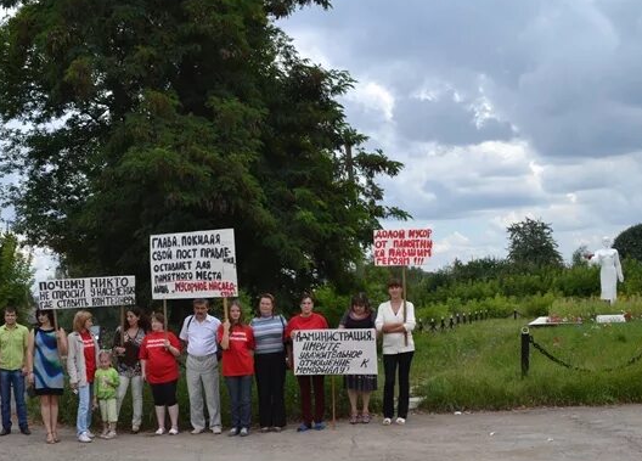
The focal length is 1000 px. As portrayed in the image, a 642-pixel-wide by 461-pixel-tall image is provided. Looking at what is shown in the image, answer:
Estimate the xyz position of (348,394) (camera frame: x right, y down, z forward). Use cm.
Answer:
(39, 234, 1413)

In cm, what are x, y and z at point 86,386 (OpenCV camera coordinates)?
(-320, 213, 1365)

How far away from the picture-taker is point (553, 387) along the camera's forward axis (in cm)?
1444

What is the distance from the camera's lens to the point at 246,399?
1334 cm

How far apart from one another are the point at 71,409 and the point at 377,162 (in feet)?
50.0

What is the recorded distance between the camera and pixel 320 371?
13.3 m

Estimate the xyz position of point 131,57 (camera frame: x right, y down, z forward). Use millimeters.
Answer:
(-4251, -3882, 22552)

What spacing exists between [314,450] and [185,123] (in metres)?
11.8

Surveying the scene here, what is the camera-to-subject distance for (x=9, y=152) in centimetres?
2949

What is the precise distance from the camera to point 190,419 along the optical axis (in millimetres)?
14152

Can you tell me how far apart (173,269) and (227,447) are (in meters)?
3.43

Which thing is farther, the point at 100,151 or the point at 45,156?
the point at 45,156

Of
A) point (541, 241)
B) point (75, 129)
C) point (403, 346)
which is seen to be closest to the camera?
point (403, 346)

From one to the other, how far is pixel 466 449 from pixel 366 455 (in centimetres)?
114

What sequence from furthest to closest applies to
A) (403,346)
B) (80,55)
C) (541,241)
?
(541,241) → (80,55) → (403,346)

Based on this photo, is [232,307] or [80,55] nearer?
[232,307]

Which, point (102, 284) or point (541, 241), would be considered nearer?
point (102, 284)

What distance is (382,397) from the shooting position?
14683 millimetres

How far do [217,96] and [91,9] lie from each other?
347 cm

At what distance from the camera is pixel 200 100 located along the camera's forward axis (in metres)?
24.3

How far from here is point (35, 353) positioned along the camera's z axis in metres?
13.8

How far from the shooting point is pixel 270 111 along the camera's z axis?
25.6 m

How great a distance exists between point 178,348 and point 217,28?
10.7 metres
